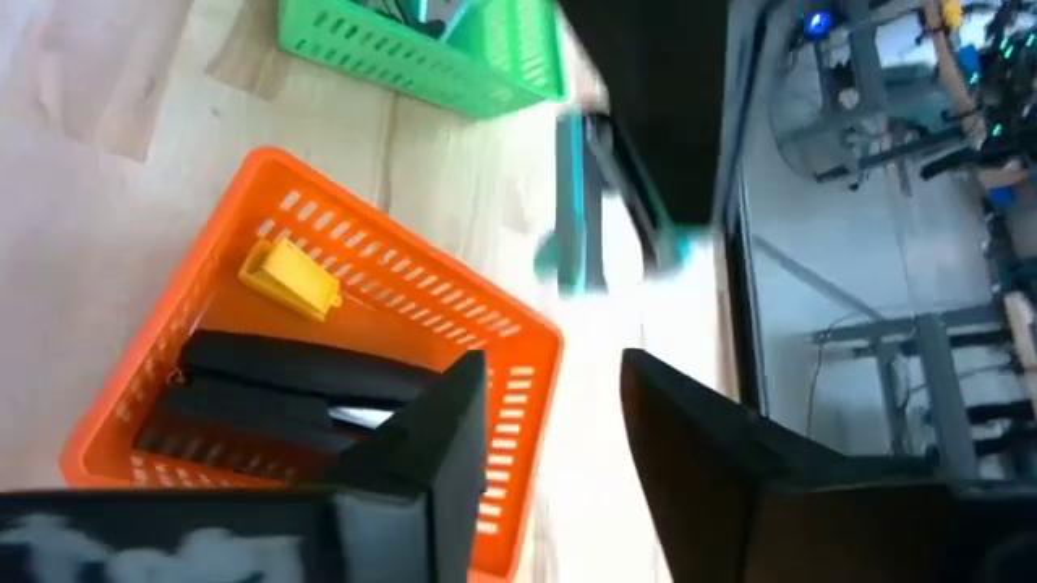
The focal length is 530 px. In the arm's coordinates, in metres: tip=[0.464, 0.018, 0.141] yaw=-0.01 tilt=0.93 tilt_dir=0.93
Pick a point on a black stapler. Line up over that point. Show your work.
Black stapler: at (277, 397)
Spot straight below the gripper: (350, 422)
Error right in the image ≈ -0.028 m
Error up in the image ≈ 0.007 m
Image right, in the arm's axes = (cos(yaw), sin(yaw)) = (cos(-0.01), sin(-0.01)) = (1.000, -0.010)
Image up, in the arm's axes = (-sin(yaw), cos(yaw)) = (0.010, 1.000)
Move = error right * image right + error up * image up = -0.028 * (1.000, -0.010) + 0.007 * (0.010, 1.000) = (-0.028, 0.007) m
Goal = tip + move = (0.464, 0.018) + (-0.028, 0.007) = (0.436, 0.025) m
Length of the move = sqrt((-0.028)^2 + 0.007^2) = 0.029 m
Already lined up (within 0.02 m)? 0.029 >= 0.02, so no
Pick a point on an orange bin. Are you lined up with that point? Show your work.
Orange bin: at (488, 326)
Spot straight below the gripper: (350, 422)
Error right in the image ≈ 0.062 m
Error up in the image ≈ 0.049 m
Image right, in the arm's axes = (cos(yaw), sin(yaw)) = (cos(-0.01), sin(-0.01)) = (1.000, -0.010)
Image up, in the arm's axes = (-sin(yaw), cos(yaw)) = (0.010, 1.000)
Move = error right * image right + error up * image up = 0.062 * (1.000, -0.010) + 0.049 * (0.010, 1.000) = (0.062, 0.048) m
Goal = tip + move = (0.464, 0.018) + (0.062, 0.048) = (0.526, 0.066) m
Length of the move = sqrt(0.062^2 + 0.048^2) = 0.078 m
Lined up (within 0.02 m)? 0.078 >= 0.02, so no
